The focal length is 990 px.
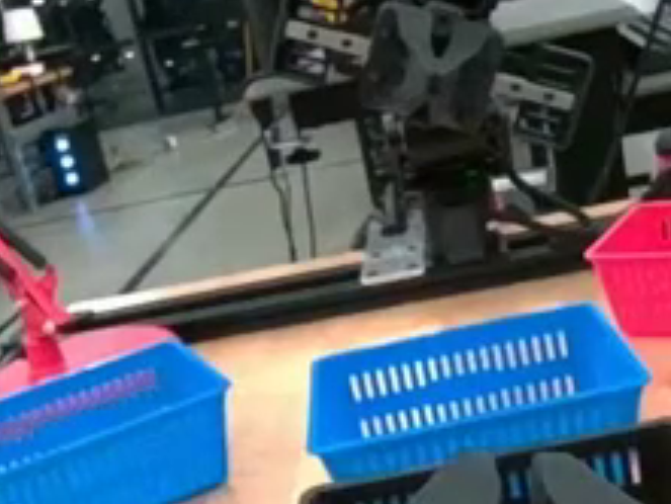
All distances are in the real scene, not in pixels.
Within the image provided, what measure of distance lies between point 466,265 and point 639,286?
0.19m

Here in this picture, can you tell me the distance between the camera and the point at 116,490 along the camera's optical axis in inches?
19.88

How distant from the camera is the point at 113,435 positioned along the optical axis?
0.49 metres

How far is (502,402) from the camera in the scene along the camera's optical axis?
521 mm

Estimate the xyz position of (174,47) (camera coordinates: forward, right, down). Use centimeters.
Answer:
(477.5, -73.9, -94.8)

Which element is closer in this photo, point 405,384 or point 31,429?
point 405,384

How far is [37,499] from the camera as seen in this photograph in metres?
0.49

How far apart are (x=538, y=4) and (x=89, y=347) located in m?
0.80

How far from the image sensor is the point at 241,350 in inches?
29.09

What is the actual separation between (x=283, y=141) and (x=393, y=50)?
0.74m

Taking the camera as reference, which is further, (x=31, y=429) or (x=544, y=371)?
(x=31, y=429)

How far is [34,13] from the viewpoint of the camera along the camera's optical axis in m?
4.59

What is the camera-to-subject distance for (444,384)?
0.52 meters

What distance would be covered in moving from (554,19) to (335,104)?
0.27 metres

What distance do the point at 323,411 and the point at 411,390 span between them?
63 mm

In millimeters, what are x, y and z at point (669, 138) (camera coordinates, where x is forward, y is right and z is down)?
(1149, 396, -134)

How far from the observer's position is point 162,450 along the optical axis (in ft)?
1.67

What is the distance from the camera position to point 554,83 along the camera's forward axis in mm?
592

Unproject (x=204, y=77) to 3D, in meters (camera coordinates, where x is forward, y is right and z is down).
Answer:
(4.838, -0.608, -0.820)

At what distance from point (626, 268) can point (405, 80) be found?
174mm
